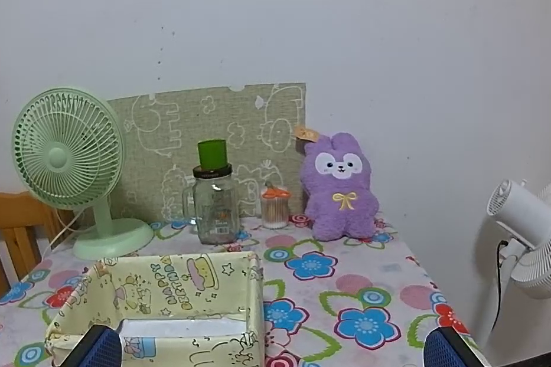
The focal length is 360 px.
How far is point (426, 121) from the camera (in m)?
0.726
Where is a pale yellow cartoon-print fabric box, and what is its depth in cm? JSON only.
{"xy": [169, 311], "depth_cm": 42.3}
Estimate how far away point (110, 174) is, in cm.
56.3
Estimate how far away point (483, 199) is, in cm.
79.3
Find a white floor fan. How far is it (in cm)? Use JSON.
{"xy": [547, 234], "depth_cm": 60.8}
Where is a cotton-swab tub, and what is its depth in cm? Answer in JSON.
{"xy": [276, 207], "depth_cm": 70.3}
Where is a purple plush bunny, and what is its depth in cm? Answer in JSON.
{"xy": [341, 190], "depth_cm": 64.7}
